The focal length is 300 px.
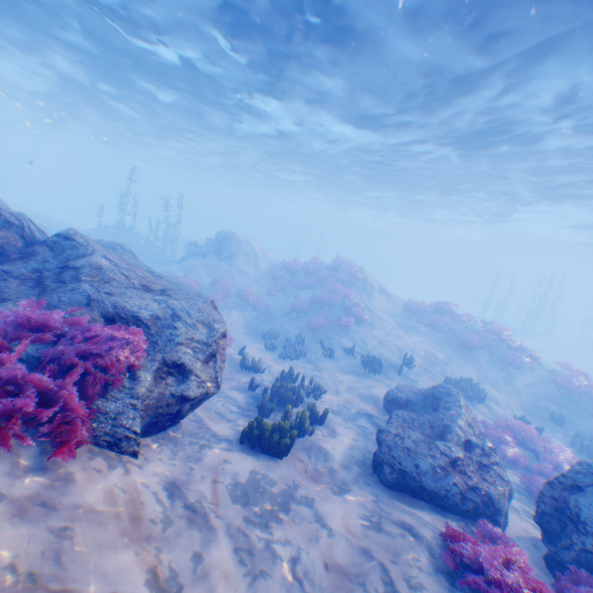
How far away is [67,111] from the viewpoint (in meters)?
29.4

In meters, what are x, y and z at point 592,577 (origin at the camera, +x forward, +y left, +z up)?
(4.34, -4.33, -4.12)

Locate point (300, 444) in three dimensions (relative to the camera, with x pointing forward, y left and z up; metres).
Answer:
(7.01, -0.10, -3.49)

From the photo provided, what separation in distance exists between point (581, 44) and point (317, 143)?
15.9m

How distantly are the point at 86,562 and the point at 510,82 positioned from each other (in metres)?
17.3

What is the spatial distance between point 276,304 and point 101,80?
19.2 m

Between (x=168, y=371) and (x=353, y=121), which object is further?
(x=353, y=121)

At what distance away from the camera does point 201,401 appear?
6441 mm

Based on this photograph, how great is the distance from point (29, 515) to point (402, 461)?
592cm

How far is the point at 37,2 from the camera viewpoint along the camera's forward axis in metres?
13.1

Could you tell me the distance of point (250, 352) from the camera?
1494 cm

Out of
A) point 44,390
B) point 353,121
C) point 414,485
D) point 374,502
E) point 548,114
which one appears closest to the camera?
point 44,390

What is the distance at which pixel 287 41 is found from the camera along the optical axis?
1202 cm

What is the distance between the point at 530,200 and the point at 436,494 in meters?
28.7

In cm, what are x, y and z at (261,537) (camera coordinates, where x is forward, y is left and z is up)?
(418, 49, -340)

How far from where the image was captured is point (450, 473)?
235 inches

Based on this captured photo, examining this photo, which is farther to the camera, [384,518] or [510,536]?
[510,536]

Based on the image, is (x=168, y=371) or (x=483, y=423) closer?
(x=168, y=371)

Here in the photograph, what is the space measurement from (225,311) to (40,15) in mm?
16892

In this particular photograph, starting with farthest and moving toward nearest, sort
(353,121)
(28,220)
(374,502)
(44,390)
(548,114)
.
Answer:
(353,121) > (548,114) > (28,220) > (374,502) > (44,390)

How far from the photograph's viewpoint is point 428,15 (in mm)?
9359

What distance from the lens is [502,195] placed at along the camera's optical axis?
2570 cm

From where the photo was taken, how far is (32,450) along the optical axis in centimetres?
338
